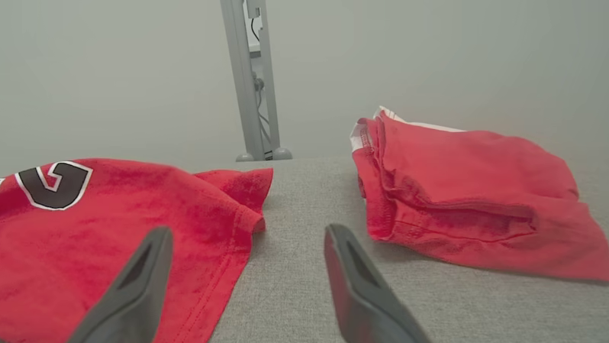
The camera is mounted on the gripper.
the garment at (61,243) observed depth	8.9 inches
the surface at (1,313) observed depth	6.9 inches
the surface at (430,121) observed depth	29.9 inches
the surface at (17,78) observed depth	26.8 inches
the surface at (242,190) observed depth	12.2 inches
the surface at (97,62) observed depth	26.6 inches
